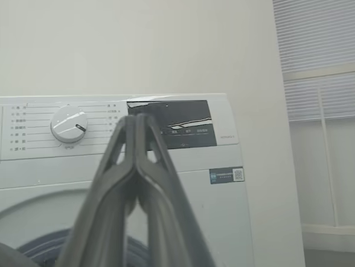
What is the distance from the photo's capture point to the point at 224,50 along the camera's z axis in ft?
3.982

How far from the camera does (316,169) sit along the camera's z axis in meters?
1.869

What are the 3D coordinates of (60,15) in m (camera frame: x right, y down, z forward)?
(-0.403, -0.405, 0.953)

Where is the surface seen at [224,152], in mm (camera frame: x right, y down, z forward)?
(80, 32, 538)

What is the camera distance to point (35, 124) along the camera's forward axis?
1.441 feet

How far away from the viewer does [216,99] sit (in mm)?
561

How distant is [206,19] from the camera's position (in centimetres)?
118.1

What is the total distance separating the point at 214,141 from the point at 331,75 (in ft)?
5.061

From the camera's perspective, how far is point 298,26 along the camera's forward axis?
1.812 metres

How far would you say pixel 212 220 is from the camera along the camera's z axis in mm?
515

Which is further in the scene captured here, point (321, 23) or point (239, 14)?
point (321, 23)

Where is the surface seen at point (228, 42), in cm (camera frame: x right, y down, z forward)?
(20.9, -37.6, 122.2)

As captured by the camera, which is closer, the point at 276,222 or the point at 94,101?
the point at 94,101

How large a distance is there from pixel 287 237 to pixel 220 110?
3.149ft

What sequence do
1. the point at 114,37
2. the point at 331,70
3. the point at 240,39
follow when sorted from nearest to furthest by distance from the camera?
1. the point at 114,37
2. the point at 240,39
3. the point at 331,70

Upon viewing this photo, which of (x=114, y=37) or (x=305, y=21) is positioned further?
(x=305, y=21)

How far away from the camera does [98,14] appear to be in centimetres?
100.7

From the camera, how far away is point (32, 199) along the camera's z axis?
431 mm

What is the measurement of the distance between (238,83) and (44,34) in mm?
770

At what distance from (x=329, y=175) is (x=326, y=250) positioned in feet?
1.444

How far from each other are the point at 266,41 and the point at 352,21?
2.473ft

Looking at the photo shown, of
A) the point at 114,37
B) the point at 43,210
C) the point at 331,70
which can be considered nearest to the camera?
the point at 43,210

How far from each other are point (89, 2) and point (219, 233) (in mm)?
878
